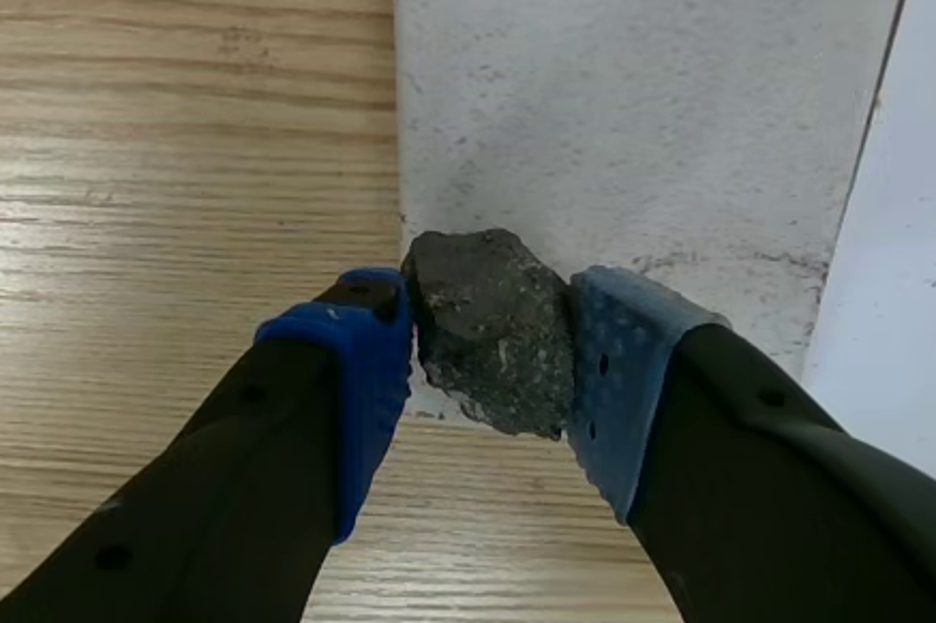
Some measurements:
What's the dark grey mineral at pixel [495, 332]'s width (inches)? 0.9
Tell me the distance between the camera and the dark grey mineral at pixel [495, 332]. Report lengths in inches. 4.7
